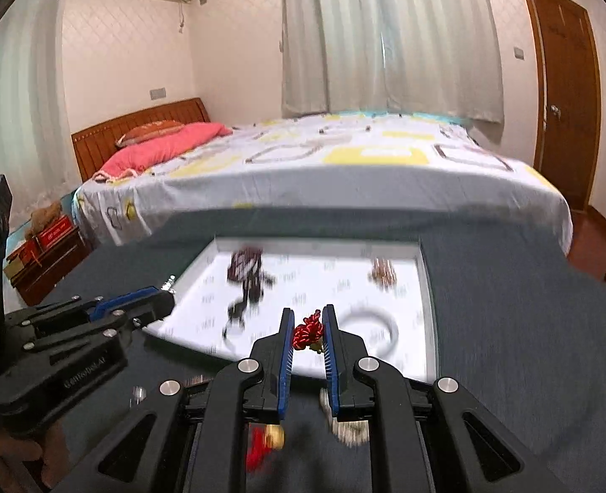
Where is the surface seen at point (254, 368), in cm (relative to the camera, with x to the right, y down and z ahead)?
(-1.5, 3.6, 7.1)

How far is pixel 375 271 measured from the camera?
1.084ft

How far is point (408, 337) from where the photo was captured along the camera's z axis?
0.779 ft

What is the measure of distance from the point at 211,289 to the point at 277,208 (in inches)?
11.21

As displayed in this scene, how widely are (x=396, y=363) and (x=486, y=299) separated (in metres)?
0.156

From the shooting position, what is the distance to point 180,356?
25.2 cm

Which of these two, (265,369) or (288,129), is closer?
(265,369)

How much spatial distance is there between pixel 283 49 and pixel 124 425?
2.129 m

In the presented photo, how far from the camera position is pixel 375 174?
51.0cm

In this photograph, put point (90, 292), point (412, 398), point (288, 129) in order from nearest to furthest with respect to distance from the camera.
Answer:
1. point (412, 398)
2. point (90, 292)
3. point (288, 129)

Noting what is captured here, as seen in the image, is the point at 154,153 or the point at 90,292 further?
the point at 154,153

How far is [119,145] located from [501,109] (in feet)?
8.476

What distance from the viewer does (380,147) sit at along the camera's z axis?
0.653m

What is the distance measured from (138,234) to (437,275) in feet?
3.220

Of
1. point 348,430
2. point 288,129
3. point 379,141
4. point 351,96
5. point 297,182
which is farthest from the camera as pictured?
point 351,96

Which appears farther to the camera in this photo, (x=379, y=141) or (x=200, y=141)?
(x=200, y=141)

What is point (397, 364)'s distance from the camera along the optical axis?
0.213 meters

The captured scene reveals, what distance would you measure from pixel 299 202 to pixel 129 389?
49.7 cm

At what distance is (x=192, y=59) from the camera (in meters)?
1.738

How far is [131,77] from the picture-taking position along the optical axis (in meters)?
1.274

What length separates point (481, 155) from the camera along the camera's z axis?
1.888 feet

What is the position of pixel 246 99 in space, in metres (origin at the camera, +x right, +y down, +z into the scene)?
(-0.482, -1.231, 1.884)

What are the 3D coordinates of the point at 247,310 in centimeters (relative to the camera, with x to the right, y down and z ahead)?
(-6.8, 7.8, 30.5)
